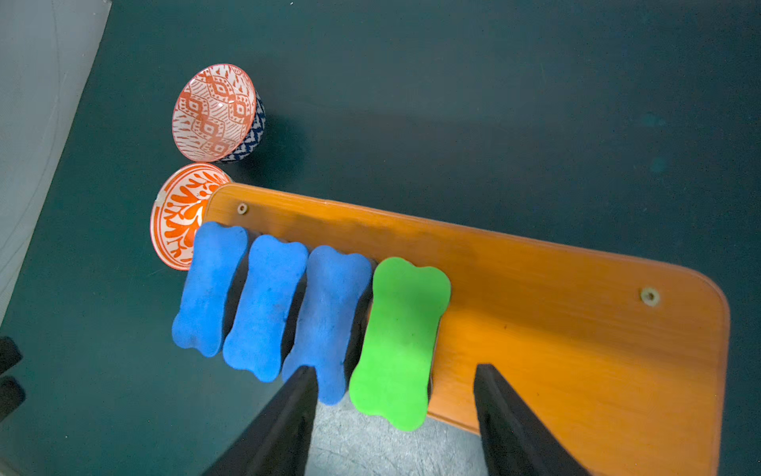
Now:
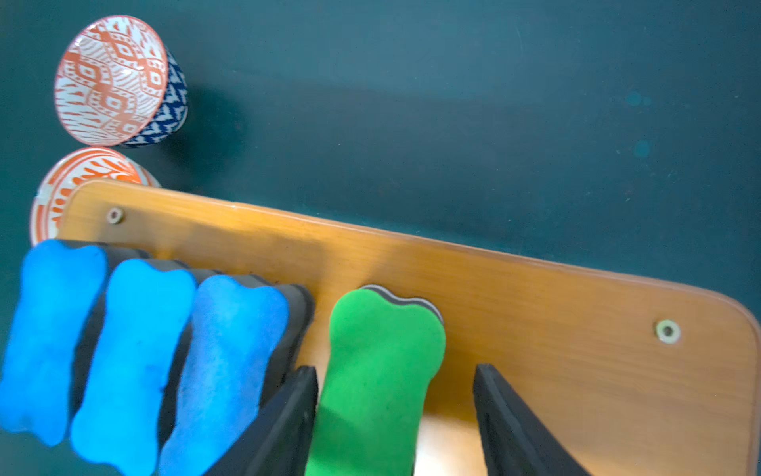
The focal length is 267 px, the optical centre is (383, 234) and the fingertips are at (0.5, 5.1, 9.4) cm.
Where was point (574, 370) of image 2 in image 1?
[574, 324]
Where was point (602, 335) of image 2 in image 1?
[597, 298]
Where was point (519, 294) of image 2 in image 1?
[533, 267]
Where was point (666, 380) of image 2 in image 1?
[648, 333]
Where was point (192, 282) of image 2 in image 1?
[306, 250]
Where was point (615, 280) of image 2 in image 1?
[609, 258]
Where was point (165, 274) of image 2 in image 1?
[287, 244]
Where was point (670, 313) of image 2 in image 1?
[652, 283]
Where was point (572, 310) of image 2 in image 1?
[573, 279]
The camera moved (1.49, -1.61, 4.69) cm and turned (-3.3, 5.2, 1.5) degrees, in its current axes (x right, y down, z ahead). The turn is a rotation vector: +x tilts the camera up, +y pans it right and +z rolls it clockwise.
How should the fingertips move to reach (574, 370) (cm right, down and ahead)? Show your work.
In image 1: (574, 324)
Lens distortion: small
Without the rotation = (574, 324) rotated by (3.3, -5.2, -1.5) degrees = (539, 298)
Shift in y = 298 - 370 = -72 px
Pixels from centre = 298 - 234 = 64 px
Depth = (focal length * move down - pixels from centre * move ahead) / shift = (267 * (-1.61) - 64 * 4.69) / (-72) = (-429.87 - 300.16) / (-72) = -730.03 / (-72) = 10.1 cm
Right of the camera ≈ 7.3 cm
Down from the camera ≈ 4.8 cm
From the fingertips = (right, down, depth) - fingertips = (7.3, 4.8, 10.1) - (0.5, 5.1, 9.4) = (6.8, -0.3, 0.7) cm
Would the fingertips close on that exact spot? no
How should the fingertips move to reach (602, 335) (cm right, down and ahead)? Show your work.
In image 1: (597, 298)
Lens distortion: small
Without the rotation = (597, 298) rotated by (3.3, -5.2, -1.5) degrees = (559, 274)
Shift in y = 274 - 335 = -61 px
Pixels from centre = 274 - 234 = 40 px
Depth = (focal length * move down - pixels from centre * move ahead) / shift = (267 * (-1.61) - 40 * 4.69) / (-61) = (-429.87 - 187.6) / (-61) = -617.47 / (-61) = 10.1 cm
Right of the camera ≈ 8.3 cm
Down from the camera ≈ 3.6 cm
From the fingertips = (right, down, depth) - fingertips = (8.3, 3.6, 10.1) - (0.5, 5.1, 9.4) = (7.8, -1.5, 0.7) cm
Would the fingertips close on that exact spot? no
